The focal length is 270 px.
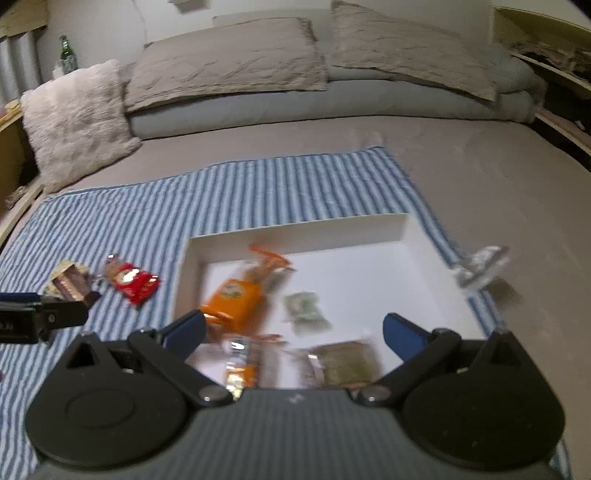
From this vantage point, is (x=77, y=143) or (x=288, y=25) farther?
(x=288, y=25)

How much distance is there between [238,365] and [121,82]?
0.978 metres

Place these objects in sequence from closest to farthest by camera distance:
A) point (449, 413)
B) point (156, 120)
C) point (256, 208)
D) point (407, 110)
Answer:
point (449, 413) < point (256, 208) < point (156, 120) < point (407, 110)

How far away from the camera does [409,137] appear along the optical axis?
2.390ft

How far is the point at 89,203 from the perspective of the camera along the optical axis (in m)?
0.534

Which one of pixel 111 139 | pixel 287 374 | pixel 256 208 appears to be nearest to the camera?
pixel 287 374

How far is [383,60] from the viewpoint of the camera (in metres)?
0.765

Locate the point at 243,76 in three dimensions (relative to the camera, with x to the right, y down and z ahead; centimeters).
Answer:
(-17.2, -57.1, 76.2)

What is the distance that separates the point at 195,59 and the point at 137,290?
32.13 inches

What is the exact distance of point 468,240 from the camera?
1.374 feet

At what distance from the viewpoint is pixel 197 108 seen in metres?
0.789

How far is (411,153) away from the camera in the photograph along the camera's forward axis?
2.135 ft

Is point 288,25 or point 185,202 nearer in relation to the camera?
point 185,202

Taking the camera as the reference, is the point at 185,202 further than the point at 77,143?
No

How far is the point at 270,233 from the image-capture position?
1.241ft

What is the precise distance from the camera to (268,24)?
32.09 inches

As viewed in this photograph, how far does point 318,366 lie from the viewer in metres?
0.240

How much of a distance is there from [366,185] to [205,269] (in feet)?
1.082

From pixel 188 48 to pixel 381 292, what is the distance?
1021 mm

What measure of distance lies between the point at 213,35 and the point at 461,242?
1087 mm

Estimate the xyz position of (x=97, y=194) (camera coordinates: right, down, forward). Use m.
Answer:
(-0.501, -0.140, 0.549)

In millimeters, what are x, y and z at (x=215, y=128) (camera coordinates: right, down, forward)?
(-273, -413, 840)

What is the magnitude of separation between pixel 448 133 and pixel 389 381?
3.147 feet
